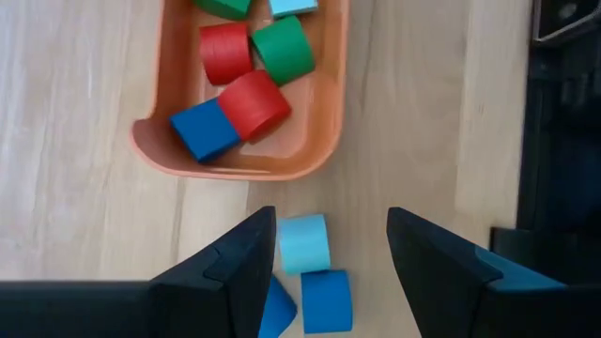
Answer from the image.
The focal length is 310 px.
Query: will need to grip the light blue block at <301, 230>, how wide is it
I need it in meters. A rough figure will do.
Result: 0.03 m
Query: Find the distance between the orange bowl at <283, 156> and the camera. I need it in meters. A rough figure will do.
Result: 0.20 m
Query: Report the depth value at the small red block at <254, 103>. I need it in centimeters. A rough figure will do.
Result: 18 cm
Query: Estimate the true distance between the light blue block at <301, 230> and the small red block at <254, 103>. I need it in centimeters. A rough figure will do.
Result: 8 cm
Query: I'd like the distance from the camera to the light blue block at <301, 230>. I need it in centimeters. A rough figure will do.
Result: 19 cm
